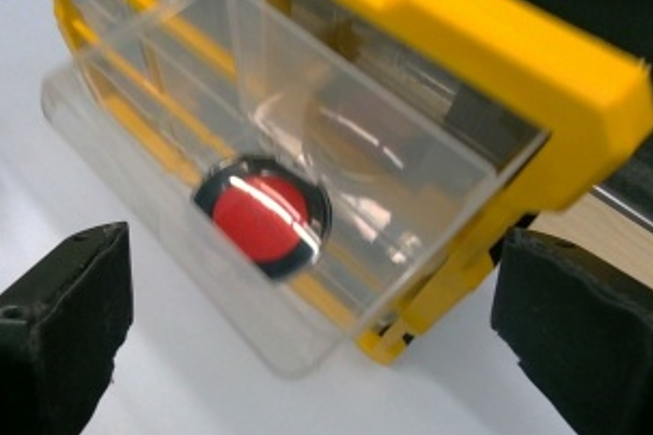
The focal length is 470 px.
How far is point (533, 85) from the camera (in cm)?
12.2
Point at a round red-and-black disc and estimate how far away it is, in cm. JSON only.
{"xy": [266, 207], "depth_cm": 19.6}
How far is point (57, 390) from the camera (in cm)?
6.7
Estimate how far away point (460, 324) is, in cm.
39.7
